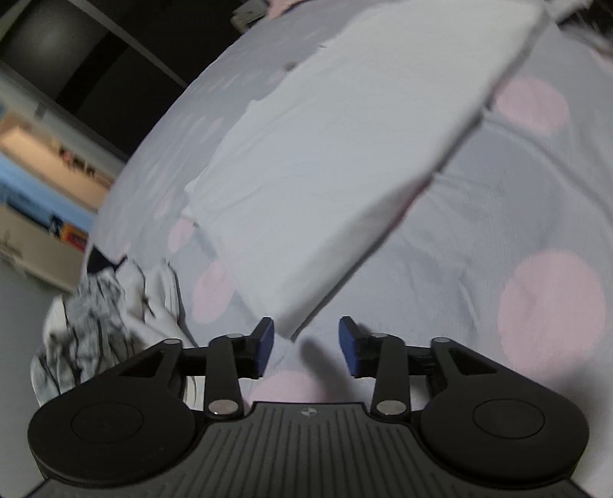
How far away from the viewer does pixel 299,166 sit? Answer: About 264 millimeters.
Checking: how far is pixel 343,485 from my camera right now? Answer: Maybe 39 millimeters.
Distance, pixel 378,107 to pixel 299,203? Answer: Approximately 124 millimeters.
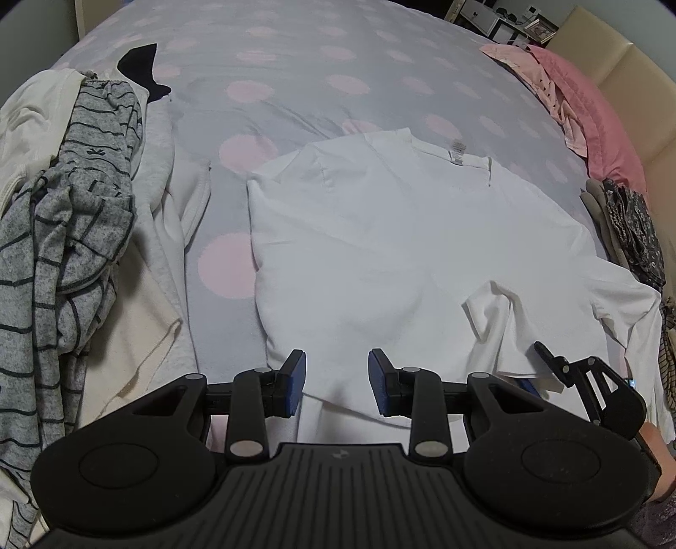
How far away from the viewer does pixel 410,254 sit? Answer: About 324 millimeters.
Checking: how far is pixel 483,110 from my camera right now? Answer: Maybe 565 millimeters.
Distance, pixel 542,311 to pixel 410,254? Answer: Approximately 202 millimeters.
